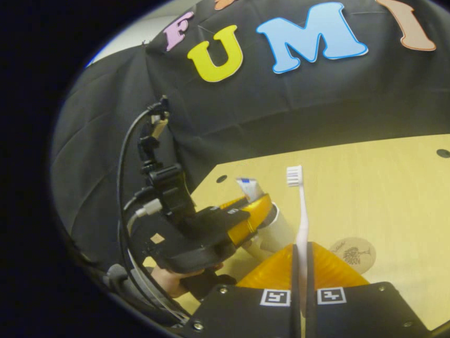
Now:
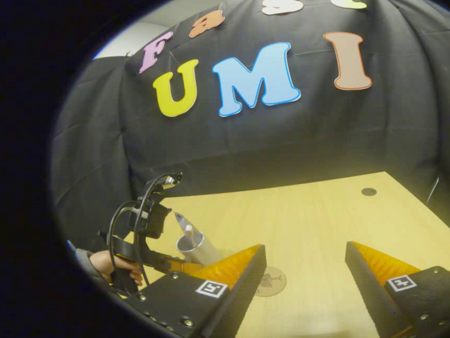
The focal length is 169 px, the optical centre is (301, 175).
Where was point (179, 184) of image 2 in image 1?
[233, 148]
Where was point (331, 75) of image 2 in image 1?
[395, 34]
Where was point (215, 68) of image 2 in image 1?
[259, 29]
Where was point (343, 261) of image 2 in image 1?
[430, 228]
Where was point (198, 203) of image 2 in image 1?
[258, 165]
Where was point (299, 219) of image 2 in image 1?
[379, 181]
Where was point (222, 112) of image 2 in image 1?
[277, 69]
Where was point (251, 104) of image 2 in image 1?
[311, 58]
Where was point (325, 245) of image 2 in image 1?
[412, 210]
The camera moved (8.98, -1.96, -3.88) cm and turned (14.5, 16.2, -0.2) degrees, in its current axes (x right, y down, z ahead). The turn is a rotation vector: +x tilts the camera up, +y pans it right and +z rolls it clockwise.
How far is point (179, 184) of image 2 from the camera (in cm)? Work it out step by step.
In image 1: (233, 148)
Lens distortion: too large to triangulate
Depth ≈ 75.7 cm
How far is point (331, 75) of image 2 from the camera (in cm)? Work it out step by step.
In image 1: (395, 34)
Lens distortion: too large to triangulate
Depth ≈ 52.2 cm
